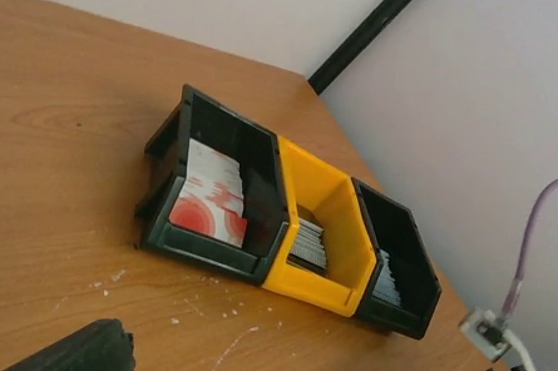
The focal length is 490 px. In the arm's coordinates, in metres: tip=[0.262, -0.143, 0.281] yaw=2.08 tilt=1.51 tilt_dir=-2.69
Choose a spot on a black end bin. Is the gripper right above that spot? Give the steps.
Black end bin: at (167, 164)
Going straight down, the gripper lands: below the image
Offset right in the image ≈ -0.035 m
Offset up in the image ≈ 0.317 m
Image right, in the arm's axes = (cos(yaw), sin(yaw)) = (cos(2.08), sin(2.08)) = (-0.487, 0.873)
Image up, in the arm's axes = (-sin(yaw), cos(yaw)) = (-0.873, -0.487)
Move = offset right × image right + offset up × image up = -0.035 × (-0.487, 0.873) + 0.317 × (-0.873, -0.487) = (-0.260, -0.185) m
New position = tip + move = (0.262, -0.143) + (-0.260, -0.185) = (0.002, -0.328) m
Length of the move = √((-0.260)² + (-0.185)²) = 0.319 m
Lined up (within 0.02 m)? 0.319 ≥ 0.02, so no
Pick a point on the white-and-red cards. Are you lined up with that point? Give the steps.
White-and-red cards: at (211, 197)
Going straight down, the gripper lands: below the image
Offset right in the image ≈ 0.019 m
Offset up in the image ≈ 0.349 m
Image right, in the arm's axes = (cos(yaw), sin(yaw)) = (cos(2.08), sin(2.08)) = (-0.487, 0.873)
Image up, in the arm's axes = (-sin(yaw), cos(yaw)) = (-0.873, -0.487)
Move = offset right × image right + offset up × image up = 0.019 × (-0.487, 0.873) + 0.349 × (-0.873, -0.487) = (-0.314, -0.153) m
New position = tip + move = (0.262, -0.143) + (-0.314, -0.153) = (-0.052, -0.296) m
Length of the move = √((-0.314)² + (-0.153)²) = 0.349 m
Lined up (within 0.02 m)? 0.349 ≥ 0.02, so no
